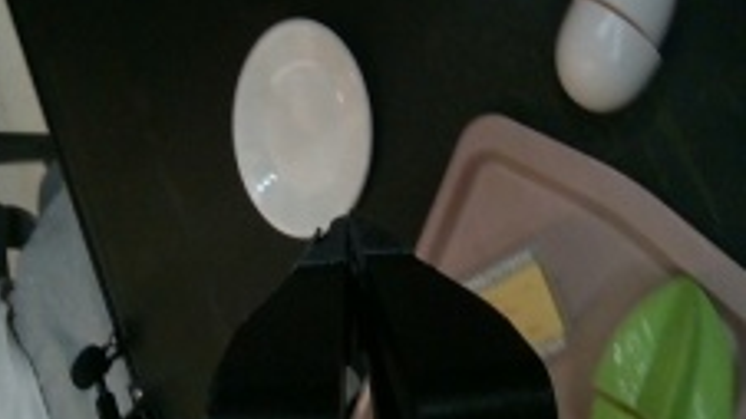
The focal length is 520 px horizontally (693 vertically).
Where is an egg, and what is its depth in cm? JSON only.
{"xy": [618, 18], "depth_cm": 21.3}
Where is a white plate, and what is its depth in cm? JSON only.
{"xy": [302, 113], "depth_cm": 32.2}
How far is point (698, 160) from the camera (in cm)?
22.7
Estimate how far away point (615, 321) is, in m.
0.250
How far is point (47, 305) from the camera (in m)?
0.541
